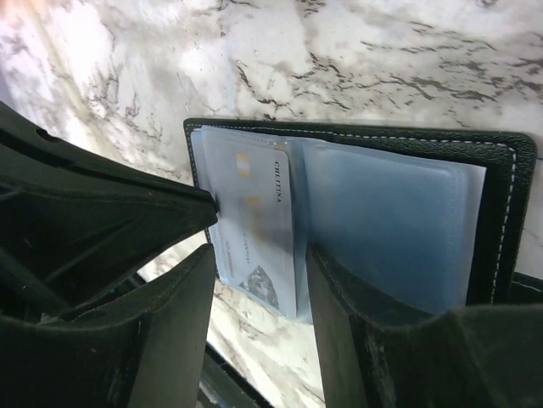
**Relative to the card holder near (506, 155), is the gripper on the left side? True or false?**
True

**Where the greyish credit card near (249, 183) currently is, that's where the card holder near (506, 155) should go; what's the move in the camera's left/right, up/down and forward/back directions?**
7.1 cm left, 0.3 cm down and 6.8 cm forward

